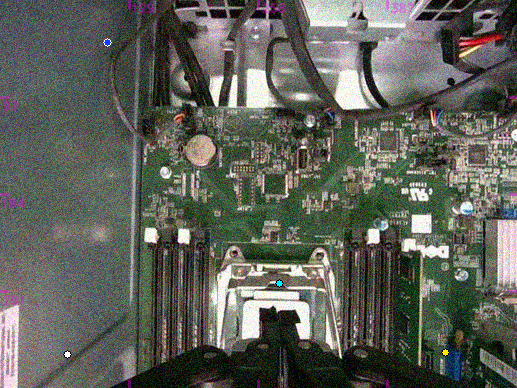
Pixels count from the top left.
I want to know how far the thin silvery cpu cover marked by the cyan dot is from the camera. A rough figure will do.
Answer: 20 cm
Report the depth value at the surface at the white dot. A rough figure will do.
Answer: 14 cm
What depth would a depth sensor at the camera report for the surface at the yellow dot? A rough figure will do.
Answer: 21 cm
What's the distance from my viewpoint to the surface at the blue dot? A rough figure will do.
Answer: 17 cm
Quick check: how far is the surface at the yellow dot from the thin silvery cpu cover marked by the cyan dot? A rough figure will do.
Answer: 12 cm
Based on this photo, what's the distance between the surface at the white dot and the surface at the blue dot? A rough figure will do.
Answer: 15 cm
